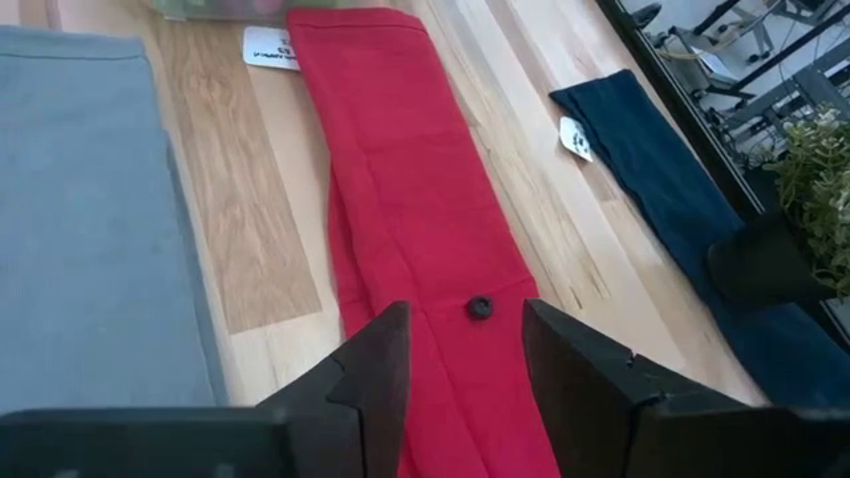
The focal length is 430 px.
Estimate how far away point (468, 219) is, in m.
0.288
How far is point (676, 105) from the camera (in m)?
0.517
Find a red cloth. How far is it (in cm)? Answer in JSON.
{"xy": [423, 247], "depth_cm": 25.9}
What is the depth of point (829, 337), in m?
0.412
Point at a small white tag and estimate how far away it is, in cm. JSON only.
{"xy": [267, 48], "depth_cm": 28.4}
